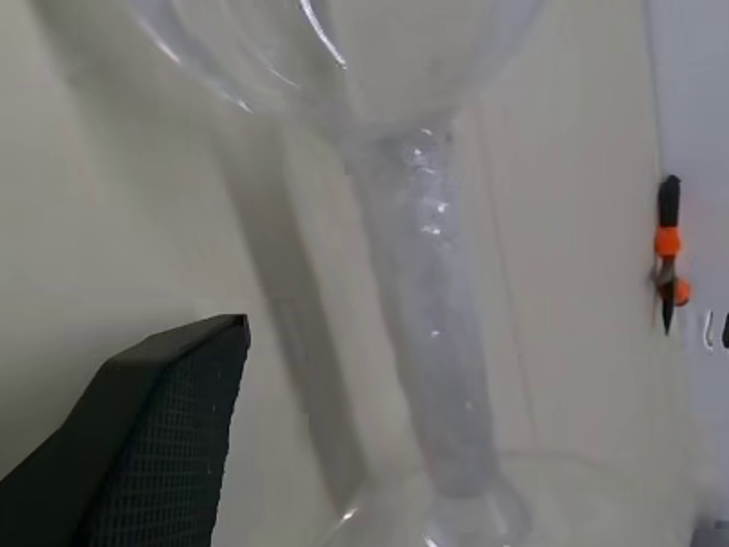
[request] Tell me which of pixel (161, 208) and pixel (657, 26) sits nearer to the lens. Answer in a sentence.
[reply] Looking at pixel (161, 208) and pixel (657, 26), the camera sits closer to pixel (161, 208).
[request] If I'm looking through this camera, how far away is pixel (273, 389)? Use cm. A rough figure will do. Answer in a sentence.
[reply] The camera's distance to pixel (273, 389) comes out to 14 cm.
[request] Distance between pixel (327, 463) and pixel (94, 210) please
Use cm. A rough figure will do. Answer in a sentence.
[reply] Taking depth into account, pixel (327, 463) and pixel (94, 210) are 8 cm apart.
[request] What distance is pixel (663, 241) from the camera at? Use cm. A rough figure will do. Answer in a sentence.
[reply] Pixel (663, 241) appears at a camera distance of 58 cm.
